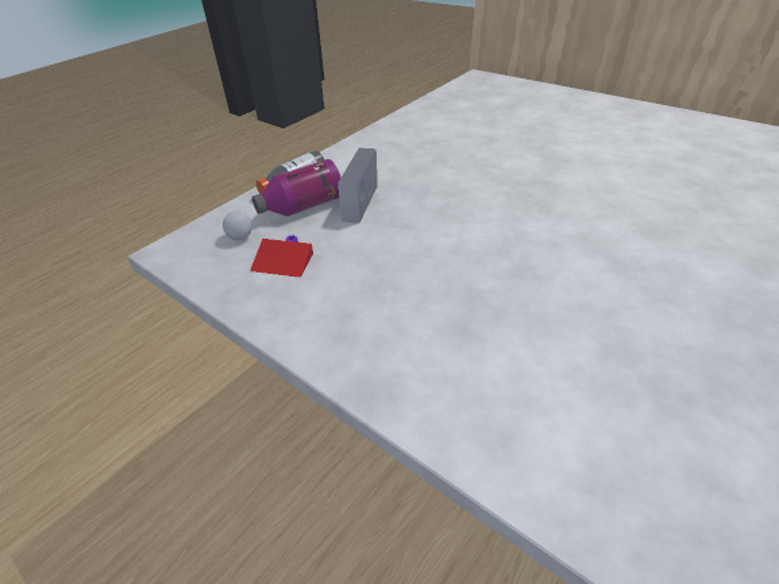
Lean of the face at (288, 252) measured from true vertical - 72 deg
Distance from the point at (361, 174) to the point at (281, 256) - 18.5 cm
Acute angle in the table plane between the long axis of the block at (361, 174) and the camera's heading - 14 deg
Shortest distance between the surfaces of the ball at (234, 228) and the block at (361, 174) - 14.3 cm
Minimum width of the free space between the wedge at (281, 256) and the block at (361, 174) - 9.4 cm
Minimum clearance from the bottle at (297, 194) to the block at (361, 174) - 1.1 cm
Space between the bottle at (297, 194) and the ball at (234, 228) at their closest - 2.1 cm
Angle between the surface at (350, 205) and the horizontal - 90 deg
